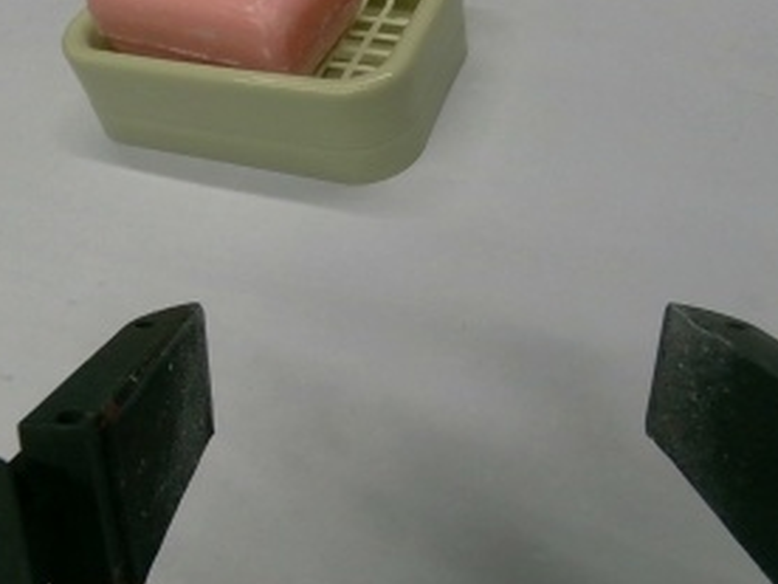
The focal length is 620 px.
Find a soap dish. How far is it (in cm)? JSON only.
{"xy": [336, 125], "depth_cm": 17.5}
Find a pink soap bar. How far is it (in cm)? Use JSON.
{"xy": [266, 26], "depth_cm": 17.4}
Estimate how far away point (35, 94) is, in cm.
24.0
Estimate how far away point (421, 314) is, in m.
0.164
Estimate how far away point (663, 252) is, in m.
0.165
